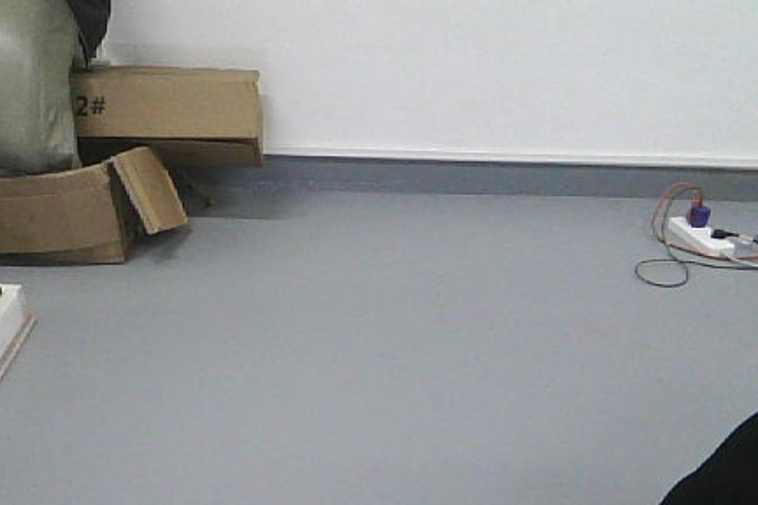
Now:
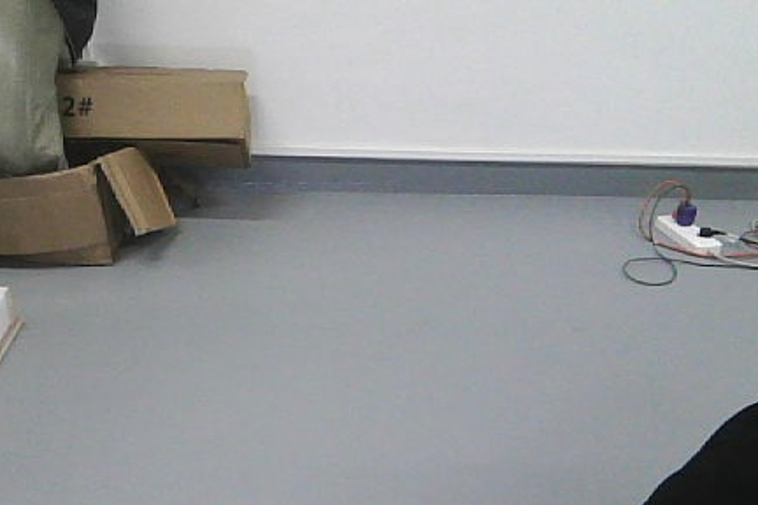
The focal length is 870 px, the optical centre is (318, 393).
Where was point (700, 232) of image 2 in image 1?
[714, 233]
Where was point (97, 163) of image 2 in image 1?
[110, 163]
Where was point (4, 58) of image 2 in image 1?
[18, 58]
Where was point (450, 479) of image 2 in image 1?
[461, 480]
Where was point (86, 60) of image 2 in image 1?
[100, 59]
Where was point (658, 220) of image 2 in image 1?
[671, 221]
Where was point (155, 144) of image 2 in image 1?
[167, 143]
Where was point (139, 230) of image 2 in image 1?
[152, 229]
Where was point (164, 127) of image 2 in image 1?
[176, 126]
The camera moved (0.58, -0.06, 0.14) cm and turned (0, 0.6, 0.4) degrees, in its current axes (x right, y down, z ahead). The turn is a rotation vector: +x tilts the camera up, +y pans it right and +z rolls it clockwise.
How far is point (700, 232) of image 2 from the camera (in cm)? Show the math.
Same point in image 1: (714, 233)
Lens distortion: small
Corrected for the turn = (714, 233) rotated by (0, -0.6, -0.4) degrees = (702, 231)
Parallax in x = 702 - 700 = 2 px, too small to triangulate
Depth ≈ 240.2 cm
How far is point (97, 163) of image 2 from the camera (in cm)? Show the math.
Same point in image 1: (110, 163)
Lens distortion: small
Corrected for the turn = (110, 163) rotated by (0, -0.6, -0.4) degrees = (99, 164)
Parallax in x = 99 - 97 = 2 px, too small to triangulate
Depth ≈ 212.2 cm
